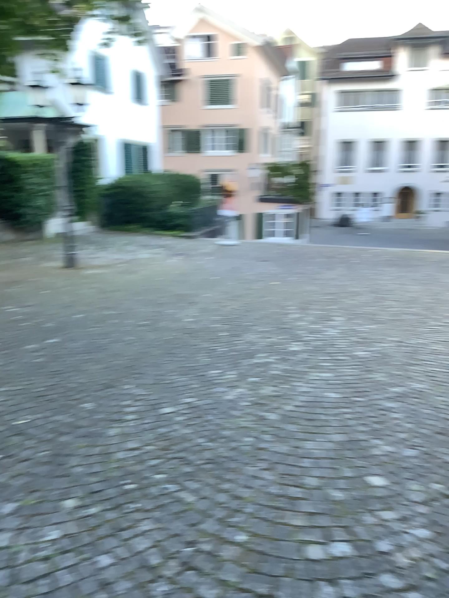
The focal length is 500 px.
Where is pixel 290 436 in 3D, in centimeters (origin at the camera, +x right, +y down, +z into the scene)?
(40, 86, 298)

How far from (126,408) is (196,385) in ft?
2.16

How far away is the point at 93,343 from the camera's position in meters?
4.88

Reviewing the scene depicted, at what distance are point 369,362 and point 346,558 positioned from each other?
2.76 metres

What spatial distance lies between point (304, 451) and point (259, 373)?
1365 mm

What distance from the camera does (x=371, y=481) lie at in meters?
2.50

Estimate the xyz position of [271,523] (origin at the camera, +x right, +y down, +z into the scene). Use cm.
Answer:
(20, 99, 214)

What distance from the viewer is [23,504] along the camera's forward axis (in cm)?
226

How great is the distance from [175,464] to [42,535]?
0.75 m

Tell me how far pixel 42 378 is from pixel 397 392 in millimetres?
2734

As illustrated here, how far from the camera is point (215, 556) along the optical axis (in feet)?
6.34

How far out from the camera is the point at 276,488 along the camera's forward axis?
2.41 meters

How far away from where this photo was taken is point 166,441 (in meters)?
2.88

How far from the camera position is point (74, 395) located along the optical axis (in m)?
3.59

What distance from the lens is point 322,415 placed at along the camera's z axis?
3.31 metres

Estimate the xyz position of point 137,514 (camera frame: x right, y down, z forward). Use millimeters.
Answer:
(-374, 970, 2189)

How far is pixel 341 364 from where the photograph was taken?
445 centimetres

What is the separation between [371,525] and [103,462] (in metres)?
1.36
